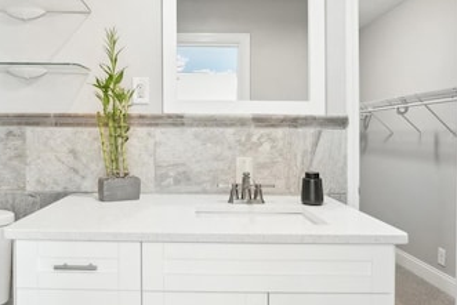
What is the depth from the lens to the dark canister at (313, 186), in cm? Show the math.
Edges: (312, 171), (312, 206)
True size across the view ≈ 14.0 cm
Size in pixels = 206 - 171 = 35 px
Focal length ≈ 410 px
Depth = focal length * true size / size in pixels = 410 * 14.0 / 35 = 164.0 cm
